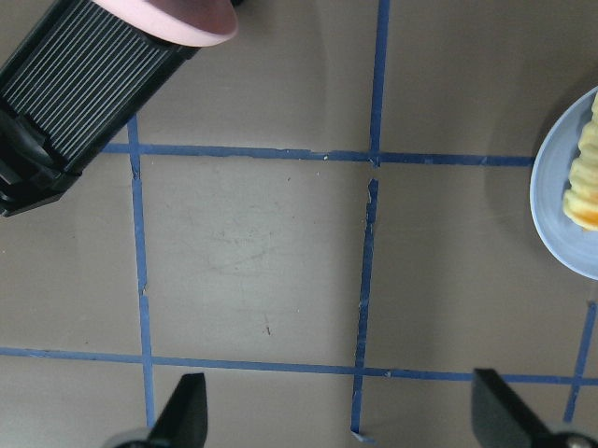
<question>What distance along the pointing axis separates the jaws from the blue plate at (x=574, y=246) in mm?</question>
<answer>About 275 mm.</answer>
<question>Which way, and how far, should the hand shift sideways to be centered on the blue plate in mm?</question>
<answer>Right 257 mm.</answer>
